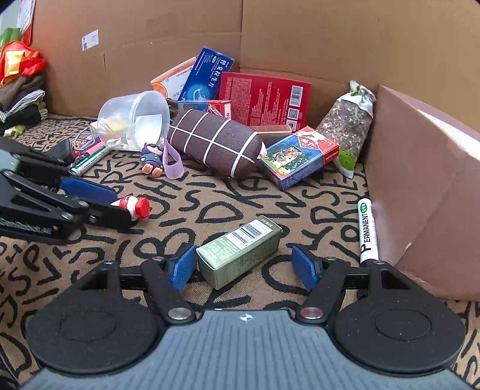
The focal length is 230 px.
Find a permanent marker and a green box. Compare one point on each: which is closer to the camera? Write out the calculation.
Permanent marker: pixel (367, 231), depth ~ 17.7 cm
Green box: pixel (240, 250), depth ~ 14.3 cm
Comparison: 14.3 < 17.7
Closer to the camera: green box
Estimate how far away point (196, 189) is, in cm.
23.7
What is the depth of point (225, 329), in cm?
5.1
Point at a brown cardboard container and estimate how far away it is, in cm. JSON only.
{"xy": [425, 180], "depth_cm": 11.2}
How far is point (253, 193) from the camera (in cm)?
23.9
